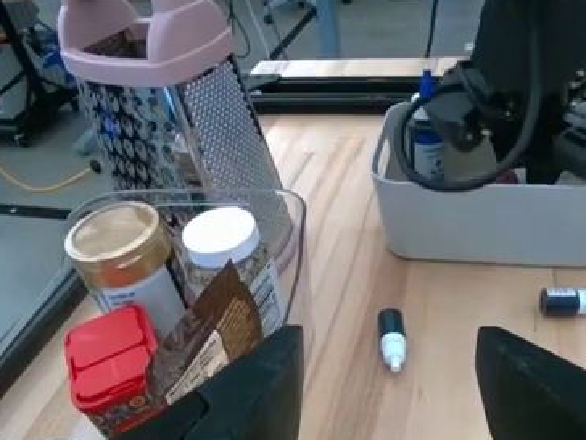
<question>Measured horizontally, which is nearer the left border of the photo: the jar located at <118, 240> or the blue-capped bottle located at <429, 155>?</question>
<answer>The jar</answer>
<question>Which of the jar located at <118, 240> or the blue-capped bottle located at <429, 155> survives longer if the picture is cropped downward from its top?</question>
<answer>The jar</answer>
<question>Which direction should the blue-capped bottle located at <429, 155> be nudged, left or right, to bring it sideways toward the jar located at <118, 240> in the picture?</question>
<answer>Left</answer>
